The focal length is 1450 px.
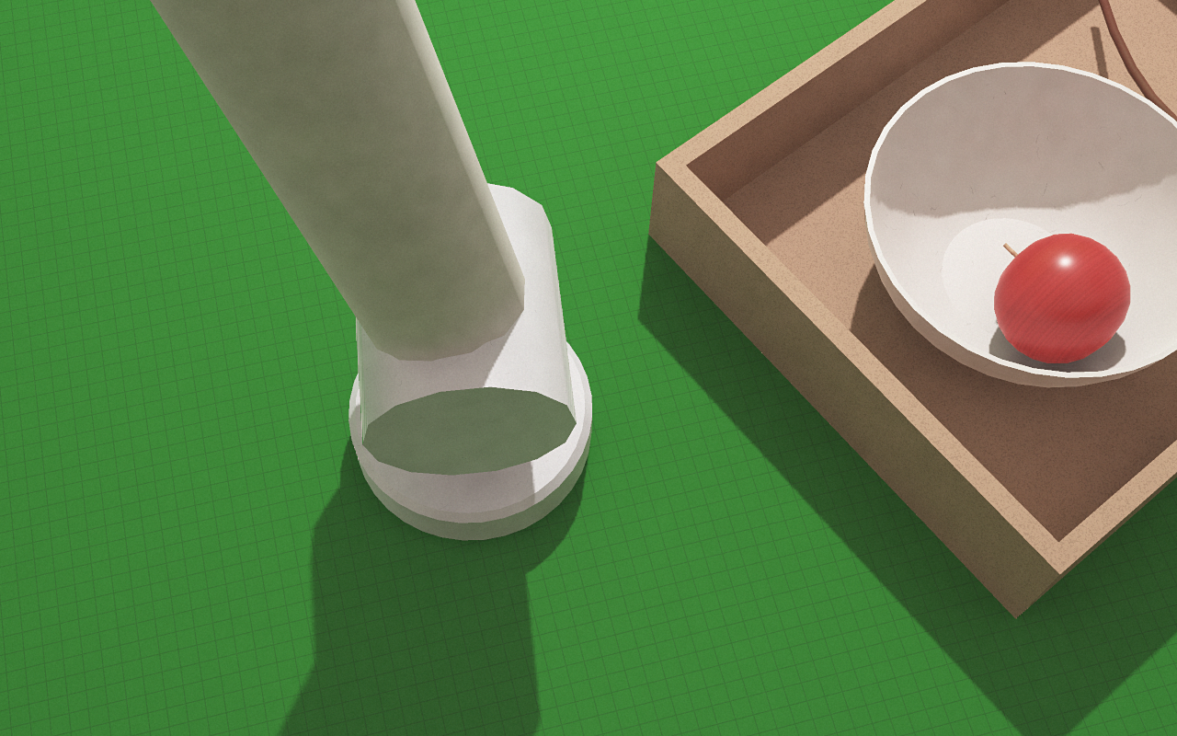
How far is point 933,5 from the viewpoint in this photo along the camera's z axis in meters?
0.861

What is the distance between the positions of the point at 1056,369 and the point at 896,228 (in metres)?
0.119

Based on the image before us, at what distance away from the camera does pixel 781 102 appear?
0.816 metres

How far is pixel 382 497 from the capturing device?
768mm

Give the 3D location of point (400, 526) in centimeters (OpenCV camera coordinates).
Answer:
(-10.1, 8.5, 77.8)

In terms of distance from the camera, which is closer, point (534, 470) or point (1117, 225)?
point (534, 470)

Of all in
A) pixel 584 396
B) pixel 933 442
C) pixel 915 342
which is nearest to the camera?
pixel 933 442

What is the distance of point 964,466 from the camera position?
0.718m

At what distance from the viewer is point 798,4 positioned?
3.081 ft

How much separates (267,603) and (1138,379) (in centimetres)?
49.7

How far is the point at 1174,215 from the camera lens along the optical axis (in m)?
0.818

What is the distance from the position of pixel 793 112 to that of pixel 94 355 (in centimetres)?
42.2

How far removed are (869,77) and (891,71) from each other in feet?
0.081

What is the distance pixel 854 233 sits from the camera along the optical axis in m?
0.860

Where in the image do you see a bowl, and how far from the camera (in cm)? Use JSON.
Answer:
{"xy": [1020, 190], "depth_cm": 86.4}

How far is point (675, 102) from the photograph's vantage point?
2.963 ft

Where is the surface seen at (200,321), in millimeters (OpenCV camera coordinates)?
(-222, -27, 830)

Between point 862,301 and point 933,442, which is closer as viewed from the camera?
point 933,442
